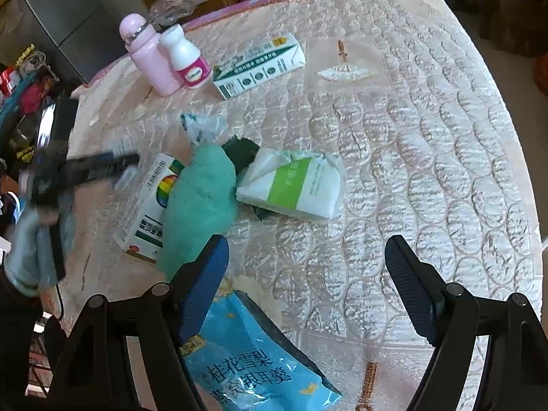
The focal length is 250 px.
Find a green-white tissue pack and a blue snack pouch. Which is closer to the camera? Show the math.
Green-white tissue pack: at (301, 186), depth: about 18.6 cm
Blue snack pouch: at (241, 359), depth: about 11.1 cm
Depths: 11.1 < 18.6
Closer to the camera: blue snack pouch
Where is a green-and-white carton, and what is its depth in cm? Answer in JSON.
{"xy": [279, 55], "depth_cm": 28.1}
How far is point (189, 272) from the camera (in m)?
0.080
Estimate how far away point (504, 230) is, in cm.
14.7
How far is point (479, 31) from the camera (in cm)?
91.7
